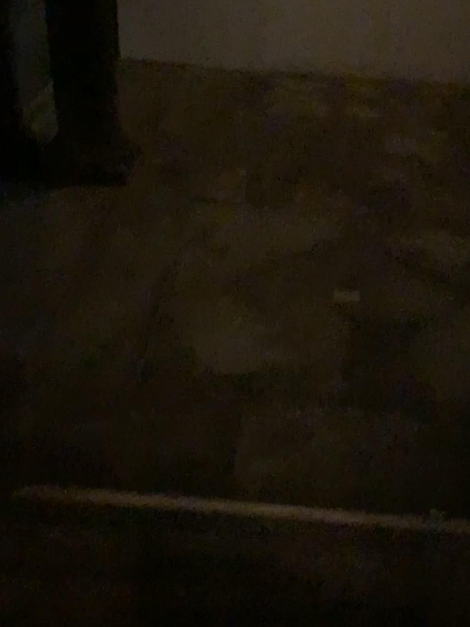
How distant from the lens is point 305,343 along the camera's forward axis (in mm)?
3703

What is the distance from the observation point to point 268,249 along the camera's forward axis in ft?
14.7

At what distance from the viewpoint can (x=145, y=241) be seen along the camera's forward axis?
4.50 metres

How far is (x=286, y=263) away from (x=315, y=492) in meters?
1.80

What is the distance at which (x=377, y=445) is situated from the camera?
3.10 metres

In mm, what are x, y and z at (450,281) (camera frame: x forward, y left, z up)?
(4196, -1192, 176)

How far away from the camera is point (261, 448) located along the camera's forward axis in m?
3.08

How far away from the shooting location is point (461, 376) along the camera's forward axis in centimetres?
351

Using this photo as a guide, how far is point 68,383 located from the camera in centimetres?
341

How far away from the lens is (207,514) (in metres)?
2.48

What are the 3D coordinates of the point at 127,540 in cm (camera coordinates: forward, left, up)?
(227, 32, -67)

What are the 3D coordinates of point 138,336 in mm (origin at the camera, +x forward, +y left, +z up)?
(3723, 465, -110)

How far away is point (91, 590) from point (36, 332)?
1.93m

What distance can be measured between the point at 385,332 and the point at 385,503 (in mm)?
1244

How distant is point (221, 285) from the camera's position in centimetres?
412
